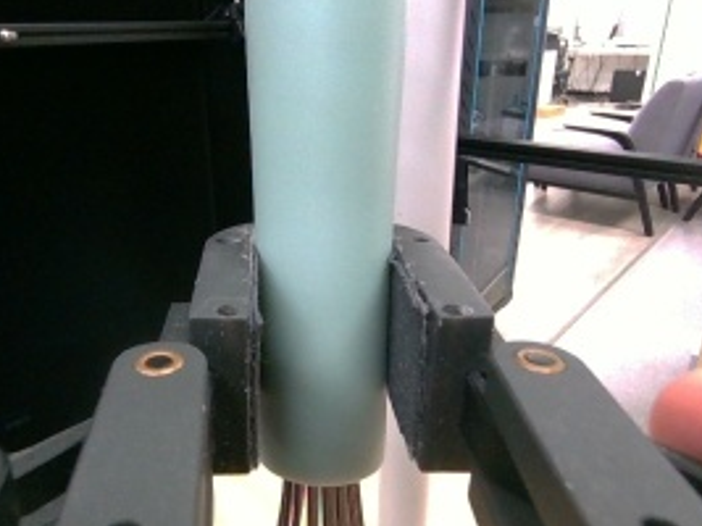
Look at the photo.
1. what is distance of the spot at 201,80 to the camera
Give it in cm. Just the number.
131.6
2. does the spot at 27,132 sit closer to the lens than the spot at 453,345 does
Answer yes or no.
No
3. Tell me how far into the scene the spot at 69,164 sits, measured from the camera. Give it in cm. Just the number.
111.5
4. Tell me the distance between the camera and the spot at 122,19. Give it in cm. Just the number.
112.2
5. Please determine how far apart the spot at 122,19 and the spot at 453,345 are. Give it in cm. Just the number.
126.0
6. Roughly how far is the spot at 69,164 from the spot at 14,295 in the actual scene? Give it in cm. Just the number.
29.3
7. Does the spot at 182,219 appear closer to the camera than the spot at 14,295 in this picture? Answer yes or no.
No
